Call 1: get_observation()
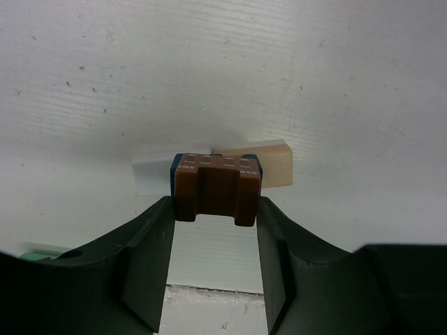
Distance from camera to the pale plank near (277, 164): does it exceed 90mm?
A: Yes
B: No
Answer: A: Yes
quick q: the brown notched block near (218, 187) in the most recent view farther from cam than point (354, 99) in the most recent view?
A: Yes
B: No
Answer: B: No
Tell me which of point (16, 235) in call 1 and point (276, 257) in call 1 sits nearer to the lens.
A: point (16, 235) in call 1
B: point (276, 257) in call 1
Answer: B: point (276, 257) in call 1
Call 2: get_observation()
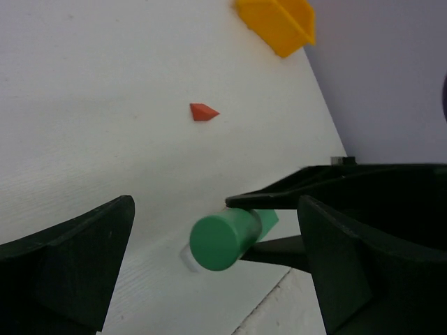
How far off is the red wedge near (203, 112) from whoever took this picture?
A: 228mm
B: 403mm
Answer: B: 403mm
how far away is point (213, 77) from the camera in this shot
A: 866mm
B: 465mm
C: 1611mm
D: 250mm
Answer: B: 465mm
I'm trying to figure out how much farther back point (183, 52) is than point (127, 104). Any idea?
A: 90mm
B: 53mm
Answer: A: 90mm
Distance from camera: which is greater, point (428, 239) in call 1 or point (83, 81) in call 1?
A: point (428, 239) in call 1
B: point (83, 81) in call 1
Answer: A: point (428, 239) in call 1
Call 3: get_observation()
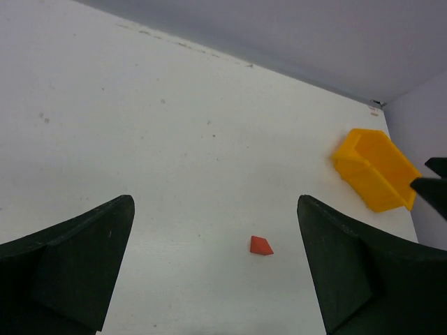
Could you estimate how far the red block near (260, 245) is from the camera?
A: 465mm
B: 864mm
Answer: A: 465mm
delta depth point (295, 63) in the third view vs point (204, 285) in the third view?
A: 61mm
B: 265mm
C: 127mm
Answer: B: 265mm
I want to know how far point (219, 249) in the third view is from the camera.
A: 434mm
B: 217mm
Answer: A: 434mm
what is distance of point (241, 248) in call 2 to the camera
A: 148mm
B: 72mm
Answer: A: 148mm
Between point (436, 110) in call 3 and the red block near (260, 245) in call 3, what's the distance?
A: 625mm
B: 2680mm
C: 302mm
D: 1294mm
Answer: A: 625mm
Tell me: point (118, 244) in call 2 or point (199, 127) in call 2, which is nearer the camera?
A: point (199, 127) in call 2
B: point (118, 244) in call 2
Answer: B: point (118, 244) in call 2
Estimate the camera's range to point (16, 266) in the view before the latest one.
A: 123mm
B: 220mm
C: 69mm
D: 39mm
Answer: C: 69mm
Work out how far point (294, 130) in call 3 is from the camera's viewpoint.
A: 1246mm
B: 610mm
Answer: B: 610mm
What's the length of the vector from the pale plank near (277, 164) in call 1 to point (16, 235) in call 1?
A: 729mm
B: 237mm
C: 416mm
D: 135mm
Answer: B: 237mm
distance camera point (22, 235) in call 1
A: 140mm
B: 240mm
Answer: B: 240mm
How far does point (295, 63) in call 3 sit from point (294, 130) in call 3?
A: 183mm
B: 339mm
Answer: A: 183mm
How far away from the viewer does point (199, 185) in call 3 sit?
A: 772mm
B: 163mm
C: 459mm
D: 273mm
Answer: C: 459mm
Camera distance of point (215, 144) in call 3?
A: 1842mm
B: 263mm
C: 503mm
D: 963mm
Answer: C: 503mm
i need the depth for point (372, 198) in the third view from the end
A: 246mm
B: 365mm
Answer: A: 246mm
